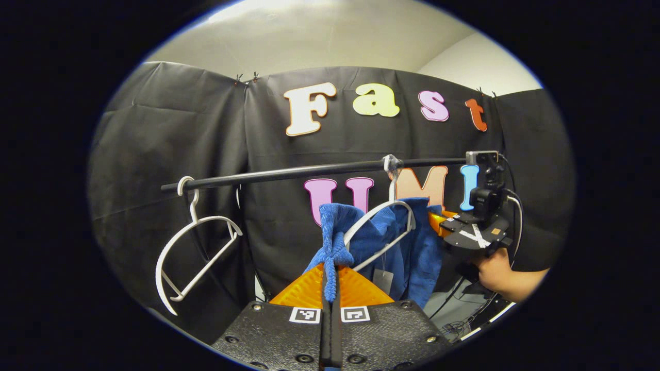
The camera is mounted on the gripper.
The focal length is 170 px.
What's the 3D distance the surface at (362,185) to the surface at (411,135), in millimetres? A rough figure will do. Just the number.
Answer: 362
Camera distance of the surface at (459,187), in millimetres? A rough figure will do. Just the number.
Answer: 655
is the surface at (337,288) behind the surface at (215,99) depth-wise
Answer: nope
